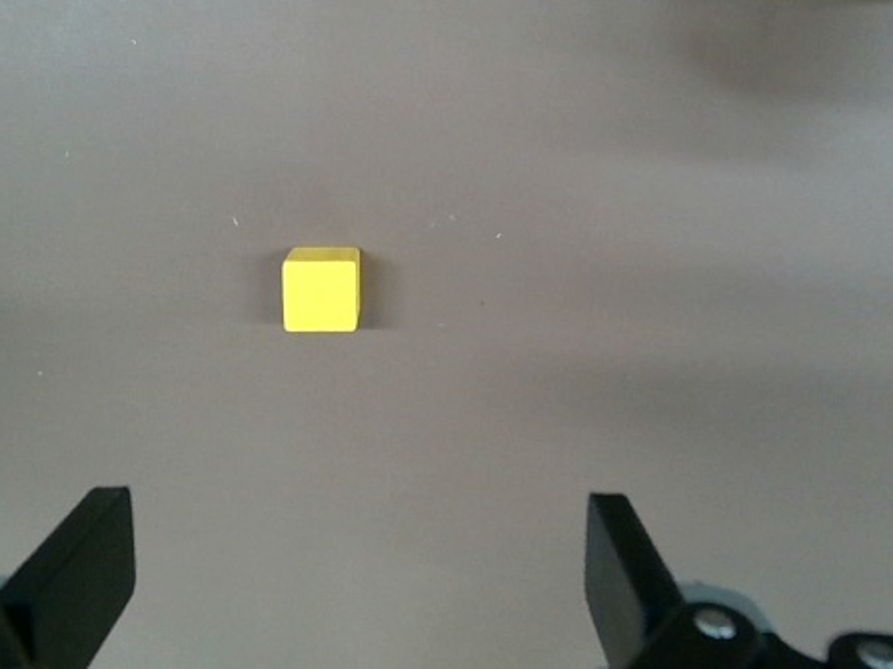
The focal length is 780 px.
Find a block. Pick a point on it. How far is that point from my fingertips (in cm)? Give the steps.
Where the fingertips would meet: at (367, 512), depth ≈ 16.4 cm
Block: at (320, 290), depth ≈ 52.0 cm
Ahead = object depth - fingertip depth = 52.0 - 16.4 = 35.6 cm
Right of the fingertips ≈ -5.5 cm
Down from the fingertips ≈ -2.0 cm
Distance = sqrt(ahead^2 + right^2 + down^2) = sqrt(35.6^2 + (-5.5)^2 + (-2.0)^2) = 36.1 cm
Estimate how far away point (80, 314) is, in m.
0.580
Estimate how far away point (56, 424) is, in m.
0.597
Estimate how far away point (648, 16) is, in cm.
53.2
